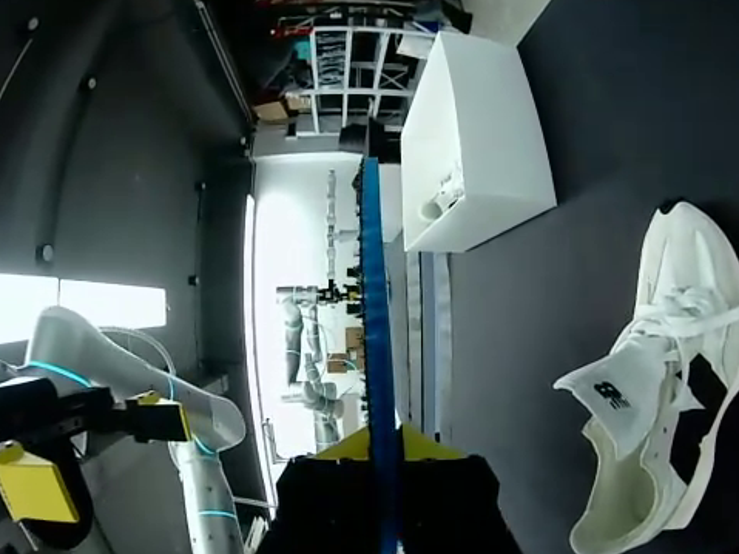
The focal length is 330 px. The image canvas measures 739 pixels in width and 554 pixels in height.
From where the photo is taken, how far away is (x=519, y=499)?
1.381ft

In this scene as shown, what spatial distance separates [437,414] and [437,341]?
28.7 centimetres

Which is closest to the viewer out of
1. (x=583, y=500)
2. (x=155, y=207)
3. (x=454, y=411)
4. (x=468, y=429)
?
(x=583, y=500)

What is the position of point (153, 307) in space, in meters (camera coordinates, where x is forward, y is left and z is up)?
(2.035, 1.624, -0.190)

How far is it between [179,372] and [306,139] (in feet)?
13.04

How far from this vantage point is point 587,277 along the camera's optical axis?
32.6 cm

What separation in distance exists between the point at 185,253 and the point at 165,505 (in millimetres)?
3400

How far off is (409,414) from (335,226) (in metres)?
3.42

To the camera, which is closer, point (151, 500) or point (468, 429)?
point (468, 429)

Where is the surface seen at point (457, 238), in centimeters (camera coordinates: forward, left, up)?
(59.2, -16.4, 7.4)

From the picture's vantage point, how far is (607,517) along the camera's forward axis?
0.481 feet

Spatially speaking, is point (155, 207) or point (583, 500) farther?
point (155, 207)

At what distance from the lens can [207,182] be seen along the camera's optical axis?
4.66 meters

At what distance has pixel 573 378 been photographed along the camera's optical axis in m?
0.14

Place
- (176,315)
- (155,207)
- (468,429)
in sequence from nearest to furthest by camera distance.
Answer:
(468,429) → (155,207) → (176,315)

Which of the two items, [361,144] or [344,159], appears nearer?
[361,144]

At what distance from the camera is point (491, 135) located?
14.69 inches

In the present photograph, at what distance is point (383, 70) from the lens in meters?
3.65

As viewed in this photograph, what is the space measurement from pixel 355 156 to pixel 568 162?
4.79 m

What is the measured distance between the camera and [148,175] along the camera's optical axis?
304.9cm

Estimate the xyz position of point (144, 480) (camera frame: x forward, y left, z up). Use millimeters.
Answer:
(2319, 2478, -2073)

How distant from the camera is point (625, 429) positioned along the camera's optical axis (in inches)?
4.43

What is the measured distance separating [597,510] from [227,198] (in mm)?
5331
